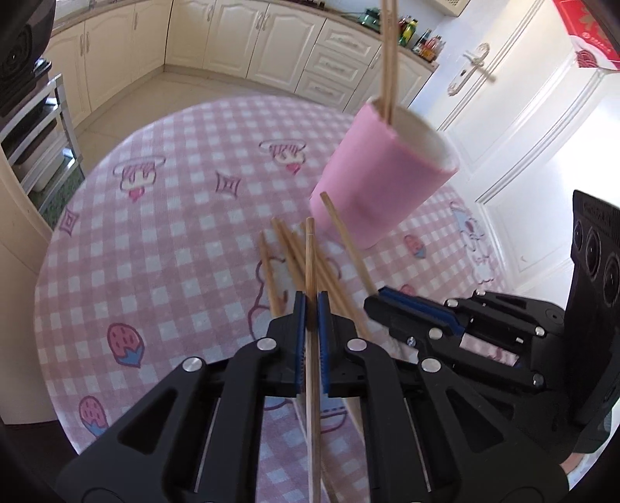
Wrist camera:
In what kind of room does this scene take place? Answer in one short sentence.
It takes place in a kitchen.
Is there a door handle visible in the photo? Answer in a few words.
Yes, there is one.
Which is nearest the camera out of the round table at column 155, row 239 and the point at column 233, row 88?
round table at column 155, row 239
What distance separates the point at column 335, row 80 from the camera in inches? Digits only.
56.3
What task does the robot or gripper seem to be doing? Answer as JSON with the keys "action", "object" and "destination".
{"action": "pick up and place", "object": "thin wooden sticks", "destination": "pink cup"}
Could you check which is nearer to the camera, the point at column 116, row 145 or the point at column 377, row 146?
point at column 377, row 146
